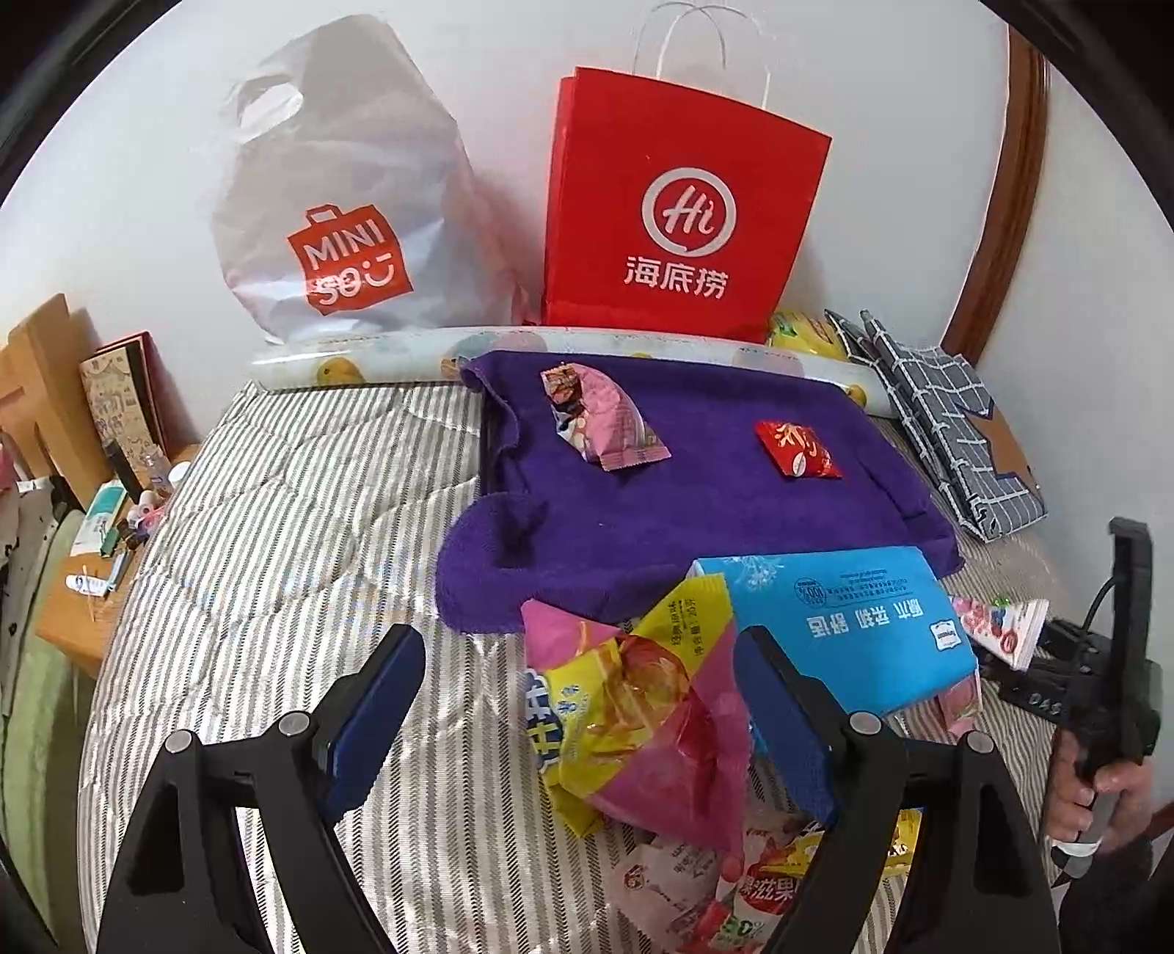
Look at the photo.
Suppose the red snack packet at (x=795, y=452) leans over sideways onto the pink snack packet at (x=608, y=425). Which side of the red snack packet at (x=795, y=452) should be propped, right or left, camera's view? Left.
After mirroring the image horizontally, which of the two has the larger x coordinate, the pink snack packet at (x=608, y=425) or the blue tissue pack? The pink snack packet.
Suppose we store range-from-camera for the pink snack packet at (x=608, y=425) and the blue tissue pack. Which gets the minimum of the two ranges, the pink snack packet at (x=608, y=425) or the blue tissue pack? The blue tissue pack.
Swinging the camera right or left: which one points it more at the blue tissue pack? Right.
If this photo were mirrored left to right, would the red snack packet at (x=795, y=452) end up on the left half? Yes.
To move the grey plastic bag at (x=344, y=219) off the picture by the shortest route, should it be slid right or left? Left.
